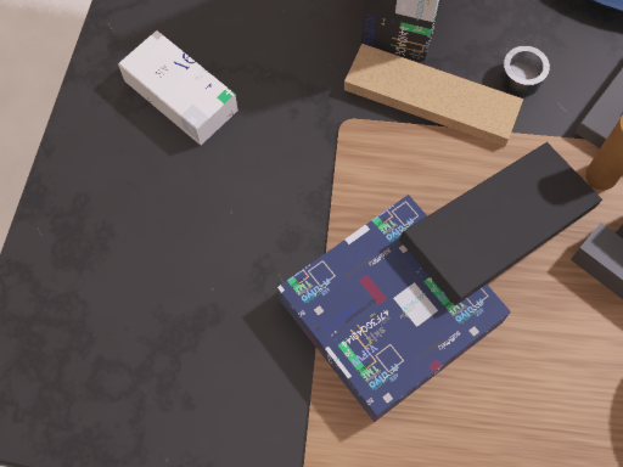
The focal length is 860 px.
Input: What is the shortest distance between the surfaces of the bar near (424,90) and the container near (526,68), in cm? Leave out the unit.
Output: 0.9
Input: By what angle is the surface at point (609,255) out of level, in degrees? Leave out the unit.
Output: 0
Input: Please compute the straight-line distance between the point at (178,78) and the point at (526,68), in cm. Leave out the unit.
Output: 24.1
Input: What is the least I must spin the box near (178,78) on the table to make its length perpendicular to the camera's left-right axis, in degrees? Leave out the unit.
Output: 47
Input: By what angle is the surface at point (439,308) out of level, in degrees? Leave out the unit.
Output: 0
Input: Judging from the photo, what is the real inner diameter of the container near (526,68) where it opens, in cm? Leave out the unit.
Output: 2.3
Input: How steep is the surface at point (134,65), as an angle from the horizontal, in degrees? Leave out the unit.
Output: 1
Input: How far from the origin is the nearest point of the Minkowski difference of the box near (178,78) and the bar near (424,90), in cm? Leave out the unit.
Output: 7.5
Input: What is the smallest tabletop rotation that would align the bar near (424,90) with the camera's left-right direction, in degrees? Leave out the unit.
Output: 22
